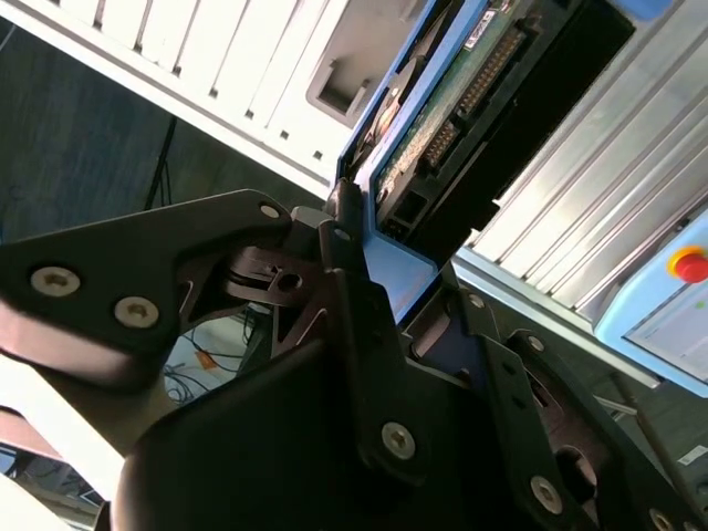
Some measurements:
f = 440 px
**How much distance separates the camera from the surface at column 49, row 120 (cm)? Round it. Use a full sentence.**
From the lens, the surface at column 49, row 120 is about 129 centimeters away.

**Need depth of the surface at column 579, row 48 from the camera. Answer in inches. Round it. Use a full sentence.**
The estimated depth of the surface at column 579, row 48 from the camera is 4 inches.

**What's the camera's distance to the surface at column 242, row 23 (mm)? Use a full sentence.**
The surface at column 242, row 23 sits 401 millimeters from the camera.

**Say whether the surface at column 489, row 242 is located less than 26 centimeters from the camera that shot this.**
No

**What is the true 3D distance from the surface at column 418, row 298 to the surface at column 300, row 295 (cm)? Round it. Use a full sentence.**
The distance of the surface at column 418, row 298 from the surface at column 300, row 295 is about 4 centimeters.

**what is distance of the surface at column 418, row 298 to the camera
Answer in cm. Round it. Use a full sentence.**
The surface at column 418, row 298 lies at roughly 14 centimeters from the camera.

